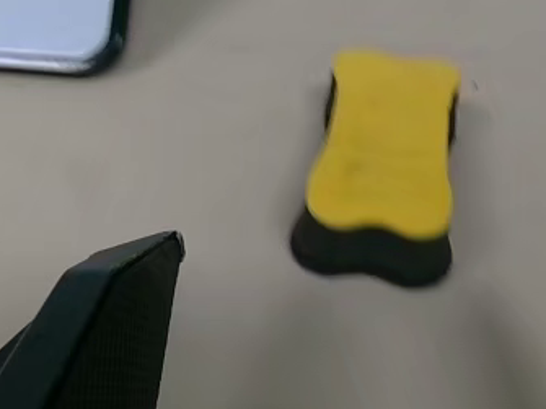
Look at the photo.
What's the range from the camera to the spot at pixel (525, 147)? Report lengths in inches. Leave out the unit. 7.2
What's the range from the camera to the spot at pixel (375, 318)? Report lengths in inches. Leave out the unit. 5.8
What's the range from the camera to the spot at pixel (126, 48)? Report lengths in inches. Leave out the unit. 8.3
